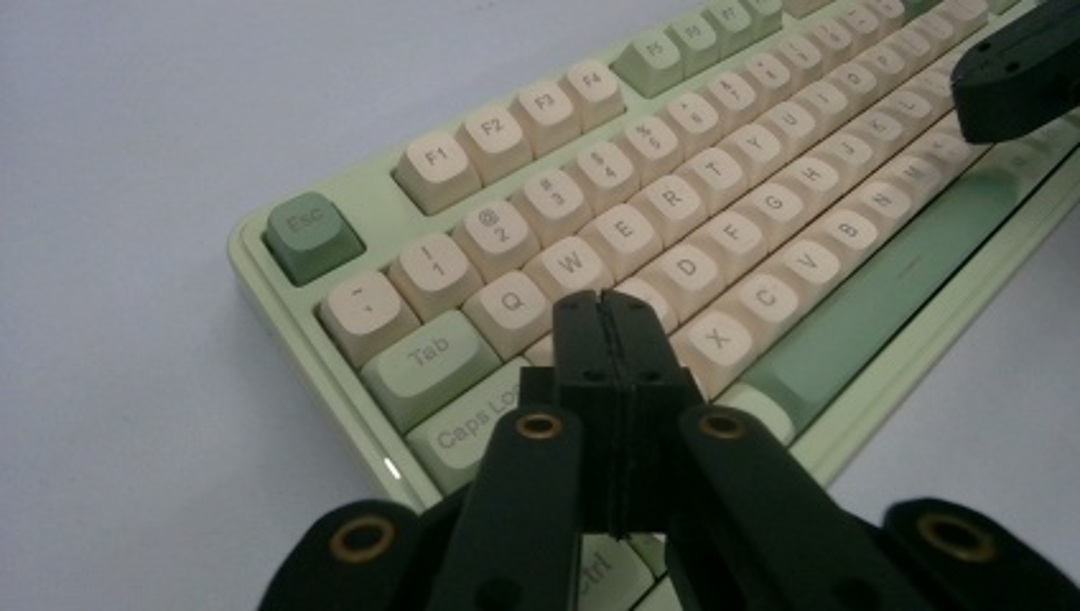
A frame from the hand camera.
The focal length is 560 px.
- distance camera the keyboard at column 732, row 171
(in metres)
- 0.162 m
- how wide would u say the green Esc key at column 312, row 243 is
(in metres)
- 0.018 m
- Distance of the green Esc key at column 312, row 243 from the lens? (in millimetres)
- 131 mm
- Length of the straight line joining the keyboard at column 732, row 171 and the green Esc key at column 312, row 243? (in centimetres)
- 11.7 cm
